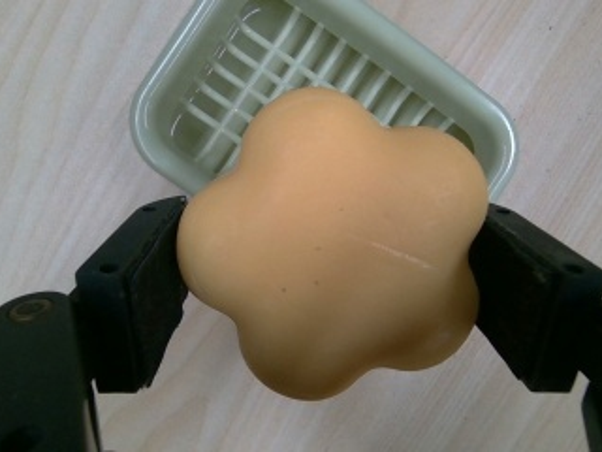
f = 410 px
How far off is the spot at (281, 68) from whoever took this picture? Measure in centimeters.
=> 15.7 centimeters.
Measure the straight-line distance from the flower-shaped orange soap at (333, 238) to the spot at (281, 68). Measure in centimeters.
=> 10.2 centimeters.
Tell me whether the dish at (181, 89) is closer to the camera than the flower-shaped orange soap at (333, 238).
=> No.
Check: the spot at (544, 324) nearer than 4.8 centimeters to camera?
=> No.
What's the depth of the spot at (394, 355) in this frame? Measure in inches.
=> 3.3 inches.
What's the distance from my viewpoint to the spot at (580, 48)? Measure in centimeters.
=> 17.8 centimeters.
